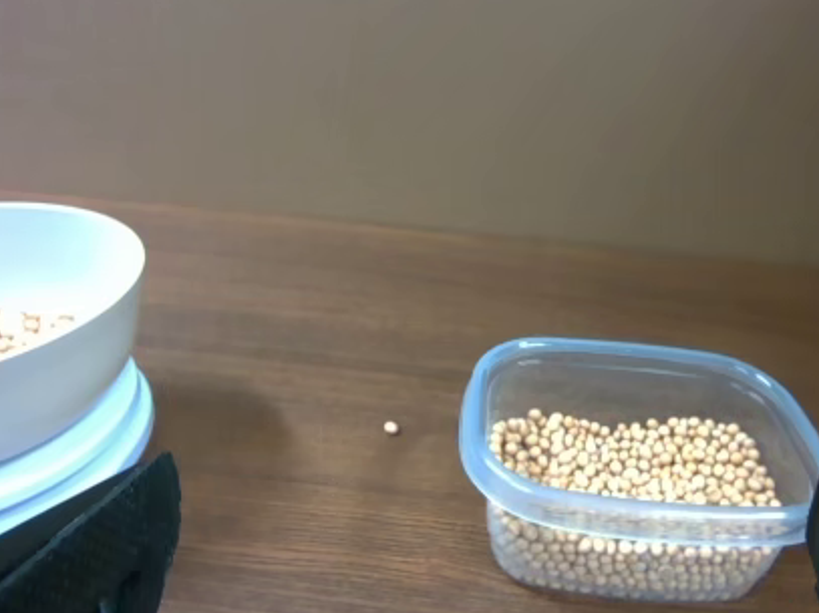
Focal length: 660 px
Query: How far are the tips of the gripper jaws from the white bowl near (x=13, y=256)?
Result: approx 37.2 cm
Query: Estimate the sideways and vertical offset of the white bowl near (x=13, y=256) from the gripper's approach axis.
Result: left: 26.6 cm; down: 7.6 cm
